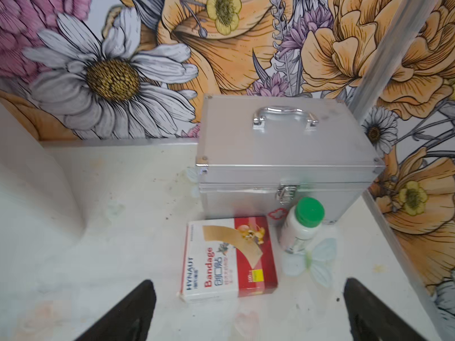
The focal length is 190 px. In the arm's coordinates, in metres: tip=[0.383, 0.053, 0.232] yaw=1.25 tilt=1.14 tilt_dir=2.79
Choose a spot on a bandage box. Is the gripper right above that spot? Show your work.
Bandage box: pixel (229, 260)
Spot straight below the gripper: (236, 322)
Gap right in the image ≈ -0.016 m
Gap up in the image ≈ 0.066 m
Image right, in the arm's axes = (cos(yaw), sin(yaw)) = (cos(1.25), sin(1.25)) = (0.315, 0.949)
Image up, in the arm's axes = (-sin(yaw), cos(yaw)) = (-0.949, 0.315)
Move = gap right · image right + gap up · image up = -0.016 · (0.315, 0.949) + 0.066 · (-0.949, 0.315) = (-0.068, 0.006) m
Goal = tip + move = (0.383, 0.053) + (-0.068, 0.006) = (0.315, 0.059) m
Distance to move = √((-0.068)² + 0.006²) = 0.068 m
Lined up (within 0.02 m)? 0.068 ≥ 0.02, so no
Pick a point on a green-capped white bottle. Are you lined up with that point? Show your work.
Green-capped white bottle: pixel (303, 224)
Spot straight below the gripper: (236, 322)
Gap right in the image ≈ 0.087 m
Gap up in the image ≈ 0.102 m
Image right, in the arm's axes = (cos(yaw), sin(yaw)) = (cos(1.25), sin(1.25)) = (0.315, 0.949)
Image up, in the arm's axes = (-sin(yaw), cos(yaw)) = (-0.949, 0.315)
Move = gap right · image right + gap up · image up = 0.087 · (0.315, 0.949) + 0.102 · (-0.949, 0.315) = (-0.069, 0.115) m
Goal = tip + move = (0.383, 0.053) + (-0.069, 0.115) = (0.314, 0.168) m
Distance to move = √((-0.069)² + 0.115²) = 0.134 m
Lined up (within 0.02 m)? 0.134 ≥ 0.02, so no
